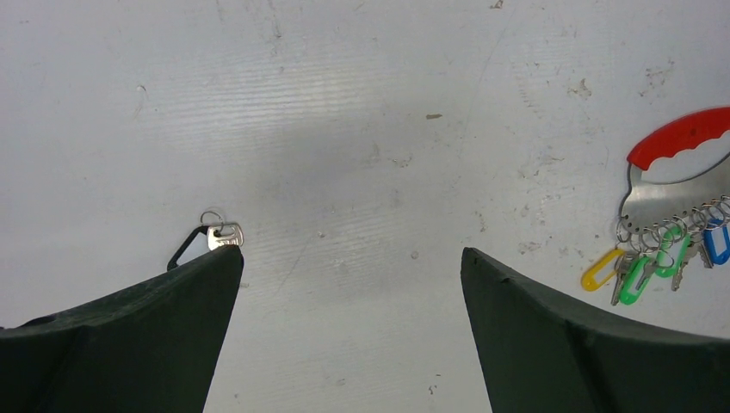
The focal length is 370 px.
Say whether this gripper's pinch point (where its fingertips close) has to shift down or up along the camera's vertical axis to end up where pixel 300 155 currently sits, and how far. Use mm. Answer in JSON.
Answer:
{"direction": "up", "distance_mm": 58}

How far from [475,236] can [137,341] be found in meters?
0.27

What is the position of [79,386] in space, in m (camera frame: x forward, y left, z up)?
(0.066, 0.051, -0.031)

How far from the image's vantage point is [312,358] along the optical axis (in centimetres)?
30.8

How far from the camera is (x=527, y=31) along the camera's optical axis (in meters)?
0.28

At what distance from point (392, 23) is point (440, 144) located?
3.65 inches

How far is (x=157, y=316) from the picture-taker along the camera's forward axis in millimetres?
90

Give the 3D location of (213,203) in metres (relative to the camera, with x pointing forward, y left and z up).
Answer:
(0.269, 0.108, 0.006)

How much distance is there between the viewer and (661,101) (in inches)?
12.10

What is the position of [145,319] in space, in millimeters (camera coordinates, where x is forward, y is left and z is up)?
(85, 50, -25)

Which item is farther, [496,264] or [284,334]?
[284,334]

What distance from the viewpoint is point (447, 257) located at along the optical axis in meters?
0.31

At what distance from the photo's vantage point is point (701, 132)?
1.046 ft

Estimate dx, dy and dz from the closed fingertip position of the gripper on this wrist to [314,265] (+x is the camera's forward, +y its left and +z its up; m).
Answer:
(0.142, 0.032, -0.025)

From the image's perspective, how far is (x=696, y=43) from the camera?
11.84 inches

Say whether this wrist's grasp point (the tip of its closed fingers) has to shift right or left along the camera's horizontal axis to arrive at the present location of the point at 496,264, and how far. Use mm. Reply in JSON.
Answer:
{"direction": "right", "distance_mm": 48}

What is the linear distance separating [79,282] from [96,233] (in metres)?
0.04

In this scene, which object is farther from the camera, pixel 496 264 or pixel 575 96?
pixel 575 96

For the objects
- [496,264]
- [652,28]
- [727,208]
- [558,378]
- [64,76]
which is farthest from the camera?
[727,208]

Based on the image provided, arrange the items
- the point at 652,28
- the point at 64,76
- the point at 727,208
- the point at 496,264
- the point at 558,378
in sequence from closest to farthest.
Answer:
the point at 558,378 < the point at 496,264 < the point at 64,76 < the point at 652,28 < the point at 727,208

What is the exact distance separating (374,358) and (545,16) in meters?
0.30

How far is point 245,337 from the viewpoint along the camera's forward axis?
29.5 centimetres

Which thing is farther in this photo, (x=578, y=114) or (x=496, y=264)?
(x=578, y=114)

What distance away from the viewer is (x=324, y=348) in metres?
0.31

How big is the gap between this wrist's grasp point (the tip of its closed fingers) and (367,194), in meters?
0.14

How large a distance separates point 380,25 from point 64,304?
0.996 ft

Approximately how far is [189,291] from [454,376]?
292mm
